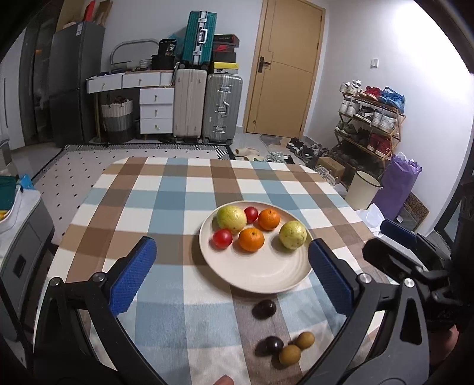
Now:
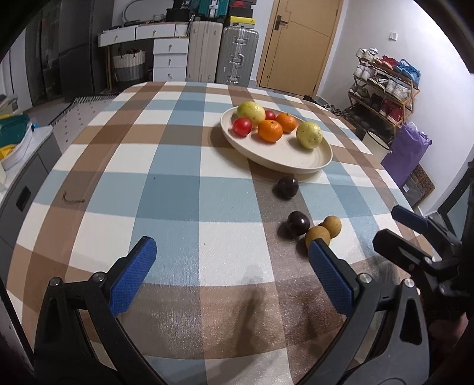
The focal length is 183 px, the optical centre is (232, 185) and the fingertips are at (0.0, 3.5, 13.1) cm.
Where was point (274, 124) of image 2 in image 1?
[255, 235]
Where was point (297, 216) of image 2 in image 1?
[272, 341]
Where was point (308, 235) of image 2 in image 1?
[281, 355]
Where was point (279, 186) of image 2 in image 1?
[258, 309]
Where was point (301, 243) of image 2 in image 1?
[275, 358]
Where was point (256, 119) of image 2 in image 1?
[236, 228]
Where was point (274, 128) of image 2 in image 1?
[255, 239]
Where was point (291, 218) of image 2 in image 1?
[266, 342]
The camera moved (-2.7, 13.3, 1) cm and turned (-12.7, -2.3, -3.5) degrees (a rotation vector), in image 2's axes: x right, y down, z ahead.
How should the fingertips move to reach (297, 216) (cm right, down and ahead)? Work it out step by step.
In image 1: (272, 341)
Lens distortion: too large to triangulate
Depth ≈ 19.6 cm
Right of the camera ≈ 7.4 cm
Down from the camera ≈ 3.5 cm
From the fingertips = (right, down, depth) − fingertips = (7.4, 3.5, 19.6) − (0.0, 3.5, 13.1) = (7.4, 0.0, 6.5) cm
Between the fingers? no
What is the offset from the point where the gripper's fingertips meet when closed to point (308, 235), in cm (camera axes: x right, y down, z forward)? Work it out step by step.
In image 1: (281, 355)
Lens distortion: too large to triangulate
Depth ≈ 18.7 cm
Right of the camera ≈ 8.6 cm
Down from the camera ≈ 5.7 cm
From the fingertips = (right, down, depth) − fingertips = (8.6, 5.7, 18.7) − (0.0, 3.5, 13.1) = (8.6, 2.2, 5.6) cm
Between the fingers? no
